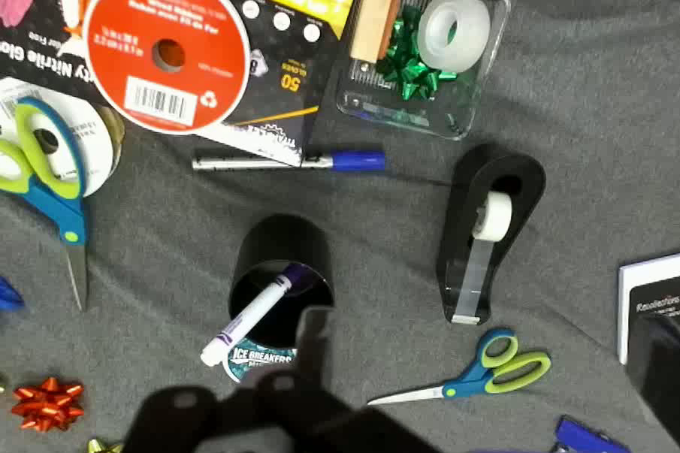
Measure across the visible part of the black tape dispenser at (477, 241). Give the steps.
Physical span ~ 16.0 cm
Edge pixels: (450, 321), (509, 151)
Span in the image = sqrt((509 - 450)**2 + (321 - 151)**2) = 180 px
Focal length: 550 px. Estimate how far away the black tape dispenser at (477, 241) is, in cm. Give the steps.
Depth = focal length * physical span / span in the image = 550 * 16.0 / 180 = 48.9 cm
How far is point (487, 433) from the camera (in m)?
0.669
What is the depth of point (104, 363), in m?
0.559
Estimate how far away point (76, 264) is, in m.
0.489
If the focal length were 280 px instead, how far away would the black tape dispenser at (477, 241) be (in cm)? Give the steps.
Depth = focal length * physical span / span in the image = 280 * 16.0 / 180 = 24.9 cm
